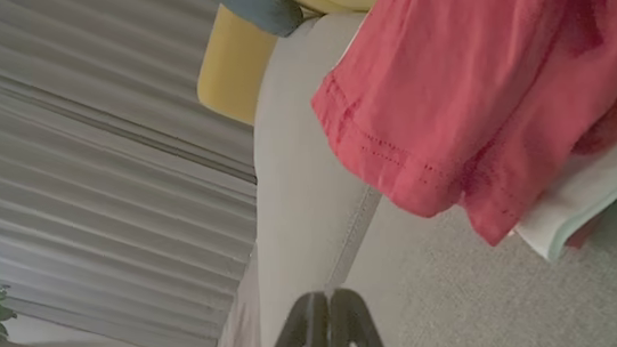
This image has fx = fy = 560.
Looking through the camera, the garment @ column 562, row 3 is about 6.5 inches away.
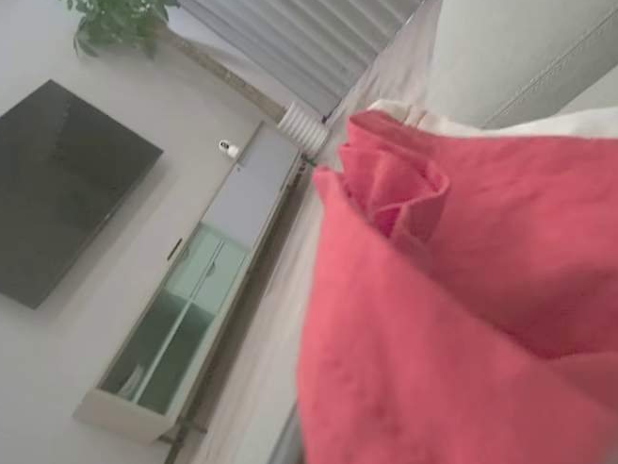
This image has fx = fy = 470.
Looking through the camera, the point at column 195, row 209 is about 119.2 inches away.
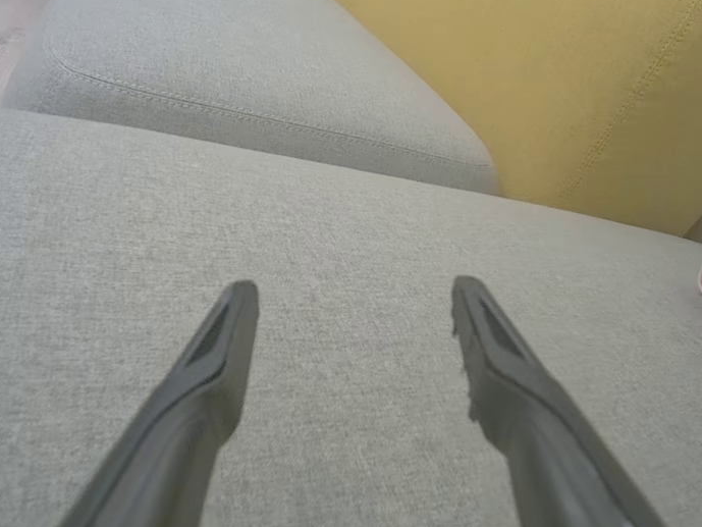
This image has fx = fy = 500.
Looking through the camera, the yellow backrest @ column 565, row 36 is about 25.0 inches away.
